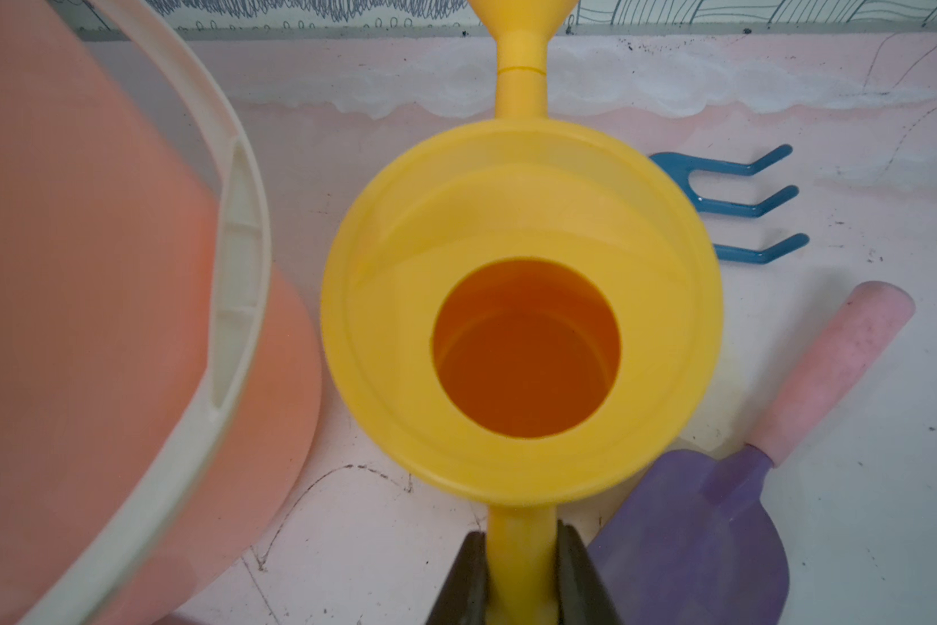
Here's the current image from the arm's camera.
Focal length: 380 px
Does `assert z(the pink handle at (876, 310)) >= z(the yellow handle at (523, 604))` pass, with z the distance along the camera's optical axis?
A: yes
B: no
Answer: A
Scanning this photo from bottom to top, which of the yellow handle at (523, 604) or the pink handle at (876, 310) do you reach last?
A: the yellow handle
B: the pink handle
Answer: B
If the picture were reflected across its vertical centre line, is the pink handle at (876, 310) then to the right or left of the yellow handle at (523, 604)?
A: left
B: right
Answer: A
To pass between the yellow handle at (523, 604) and the pink handle at (876, 310) without going around either, which side of the yellow handle at (523, 604) should the fingers skim past, left or right?
A: right
B: left
Answer: A
